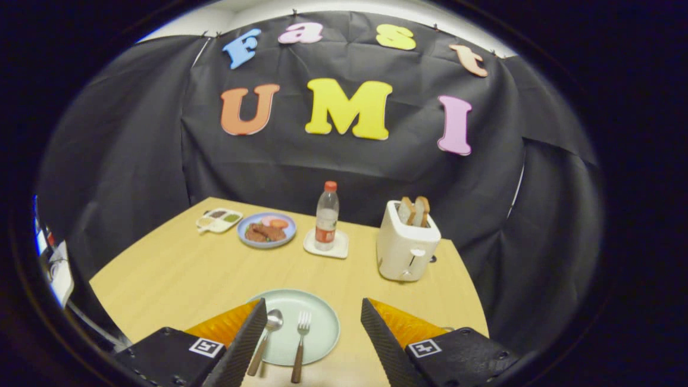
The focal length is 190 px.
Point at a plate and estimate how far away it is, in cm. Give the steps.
Location: (255, 219)
Endpoints: (237, 230), (296, 230)
Apparent size = 296 − 237 = 59 px
True size ≈ 20.1 cm
Depth = focal length × true size ÷ apparent size = 190 × 20.1 ÷ 59 = 64.7 cm
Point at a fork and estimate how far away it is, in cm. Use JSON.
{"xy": [305, 317], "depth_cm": 34.1}
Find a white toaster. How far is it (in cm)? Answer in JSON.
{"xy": [406, 243], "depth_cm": 40.0}
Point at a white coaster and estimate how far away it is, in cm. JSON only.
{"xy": [340, 250], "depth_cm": 57.4}
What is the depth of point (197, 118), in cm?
74.6
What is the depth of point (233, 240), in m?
0.581
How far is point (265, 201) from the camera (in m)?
0.900
